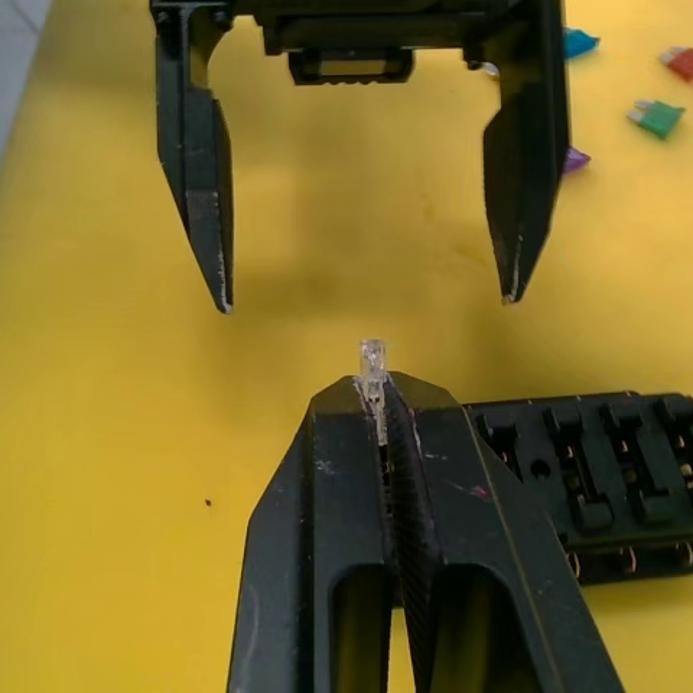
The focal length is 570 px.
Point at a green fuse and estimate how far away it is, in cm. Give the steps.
Position in the image: (654, 116)
Endpoints: (635, 103), (676, 125)
Size in the image = sqrt((676 - 635)^2 + (125 - 103)^2) = 47 px
True size: about 2.0 cm
Depth = focal length * true size / size in the image = 570 * 2.0 / 47 = 24.3 cm
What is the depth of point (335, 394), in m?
0.088
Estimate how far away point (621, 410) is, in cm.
14.2
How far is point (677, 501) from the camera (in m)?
0.134
